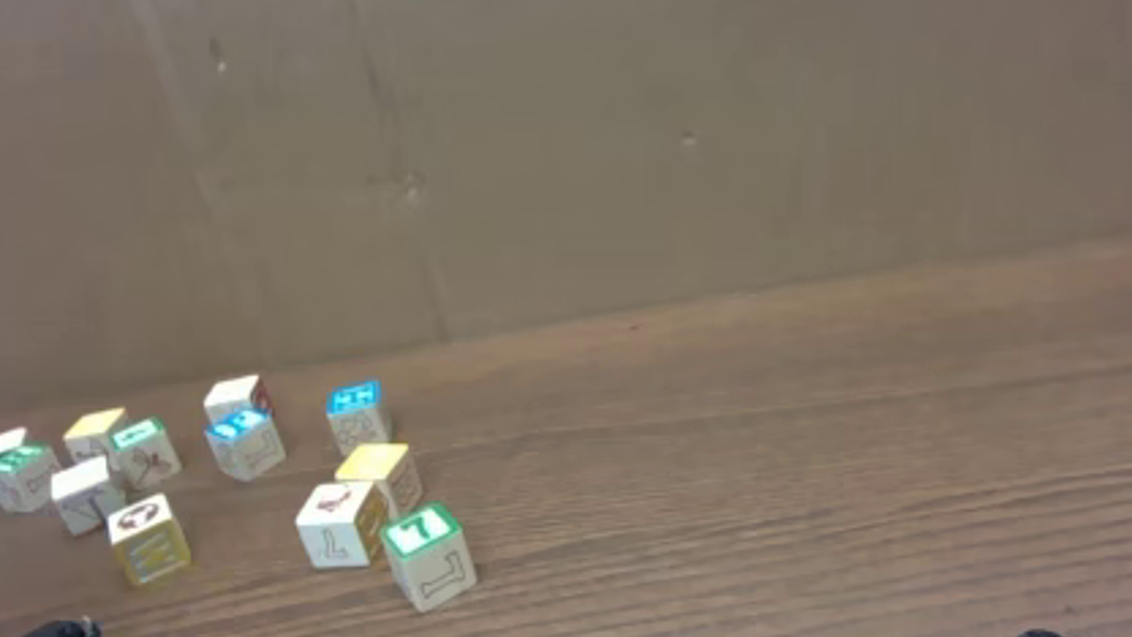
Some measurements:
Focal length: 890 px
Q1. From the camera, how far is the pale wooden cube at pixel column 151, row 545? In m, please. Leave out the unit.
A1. 0.445

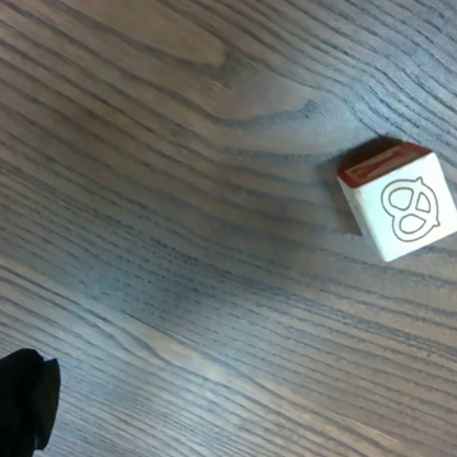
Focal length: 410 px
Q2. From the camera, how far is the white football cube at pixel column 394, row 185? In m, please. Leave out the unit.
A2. 0.138

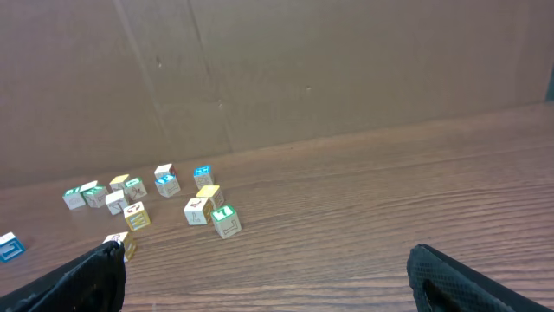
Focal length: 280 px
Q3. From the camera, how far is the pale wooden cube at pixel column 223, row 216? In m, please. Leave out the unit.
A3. 0.383

